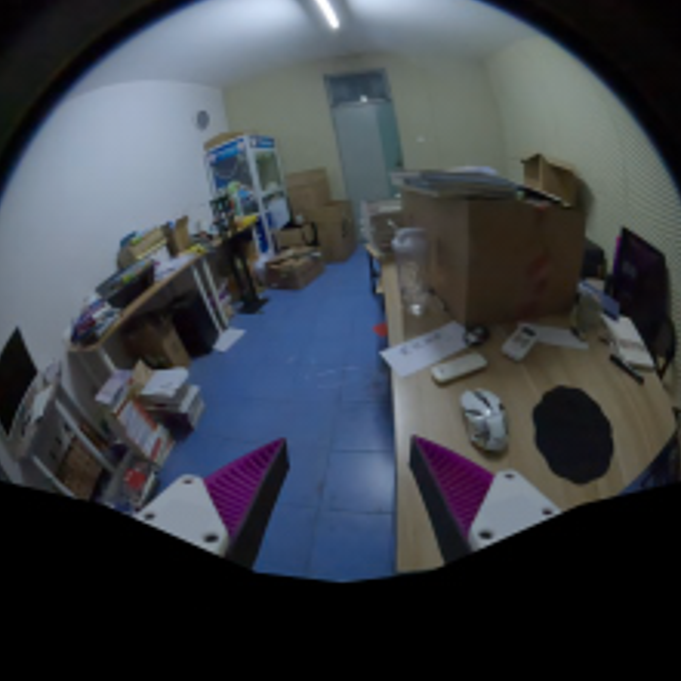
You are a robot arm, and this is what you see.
### Tell me which of the point at (546, 482) and the point at (189, 355) is more distant from the lens. Tell me briefly.
The point at (189, 355) is the more distant one.

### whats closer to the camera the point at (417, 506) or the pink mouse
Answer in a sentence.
This image doesn't seem to have a pink mouse in it.

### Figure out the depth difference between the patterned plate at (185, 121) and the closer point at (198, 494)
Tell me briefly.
I can't see the patterned plate here.

### Tell me which of the point at (152, 358) and the point at (349, 152) is more distant from the lens. Tell me briefly.
That's the point at (349, 152).

### Depth to the grey door, please. Tell me briefly.
Around 2862 mm.

